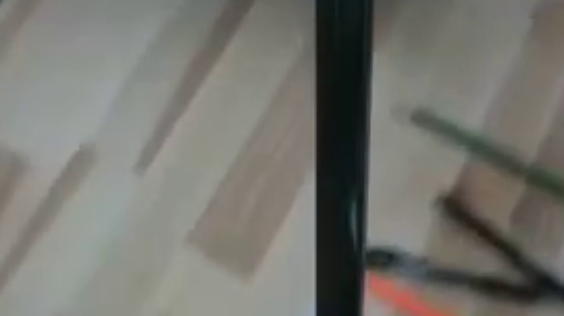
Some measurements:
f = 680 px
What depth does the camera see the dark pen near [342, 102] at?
It's 92 mm away.
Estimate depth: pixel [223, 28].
Roughly 472 mm from the viewpoint.
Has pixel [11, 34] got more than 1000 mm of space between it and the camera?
nope
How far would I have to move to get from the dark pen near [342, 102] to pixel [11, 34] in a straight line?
My estimate is 408 mm.
